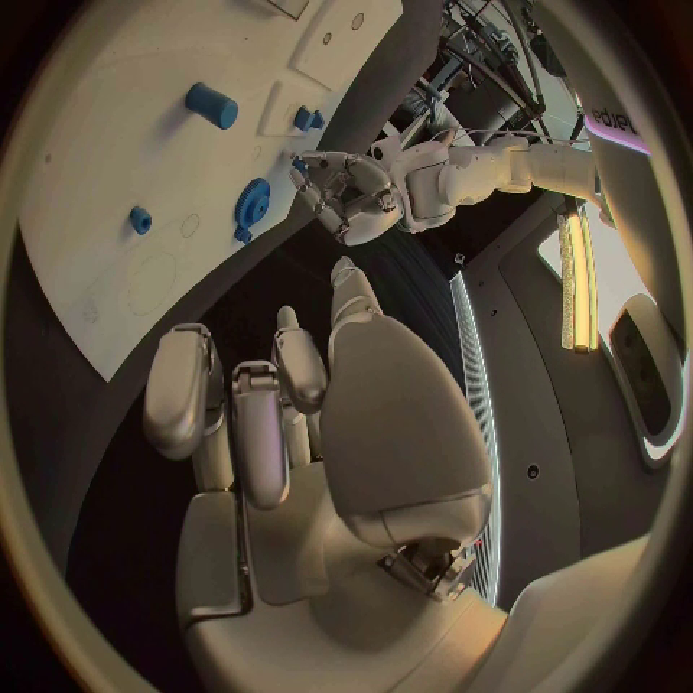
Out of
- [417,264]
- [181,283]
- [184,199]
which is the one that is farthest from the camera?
[417,264]

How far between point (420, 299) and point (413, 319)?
0.351 meters

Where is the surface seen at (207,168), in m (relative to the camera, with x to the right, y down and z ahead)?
(-0.124, -0.132, 0.126)

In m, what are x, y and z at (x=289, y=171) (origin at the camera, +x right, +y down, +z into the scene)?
(-0.085, -0.231, 0.266)

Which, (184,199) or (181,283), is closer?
(184,199)

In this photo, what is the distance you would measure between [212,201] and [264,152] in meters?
0.082

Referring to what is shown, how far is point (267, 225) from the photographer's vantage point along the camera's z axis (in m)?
0.331

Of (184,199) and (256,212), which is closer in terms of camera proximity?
(184,199)

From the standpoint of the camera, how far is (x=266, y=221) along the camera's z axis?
314mm

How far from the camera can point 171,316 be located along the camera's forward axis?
202 millimetres

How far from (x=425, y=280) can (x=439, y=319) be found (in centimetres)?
37.9

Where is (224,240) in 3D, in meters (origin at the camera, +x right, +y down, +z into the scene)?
(-0.164, -0.119, 0.230)

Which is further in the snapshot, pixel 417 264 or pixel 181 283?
pixel 417 264

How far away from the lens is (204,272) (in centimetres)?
22.6

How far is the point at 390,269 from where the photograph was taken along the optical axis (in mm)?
1477

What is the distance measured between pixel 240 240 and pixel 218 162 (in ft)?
0.400

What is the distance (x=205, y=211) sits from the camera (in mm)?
161

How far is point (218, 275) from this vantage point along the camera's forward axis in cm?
28.1

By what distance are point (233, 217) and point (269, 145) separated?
0.089m

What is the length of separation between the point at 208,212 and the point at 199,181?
0.043 m

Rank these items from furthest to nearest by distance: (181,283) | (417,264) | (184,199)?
(417,264) → (181,283) → (184,199)

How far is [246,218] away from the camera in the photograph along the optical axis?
8.90 inches

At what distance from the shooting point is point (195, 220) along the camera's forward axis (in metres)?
0.154
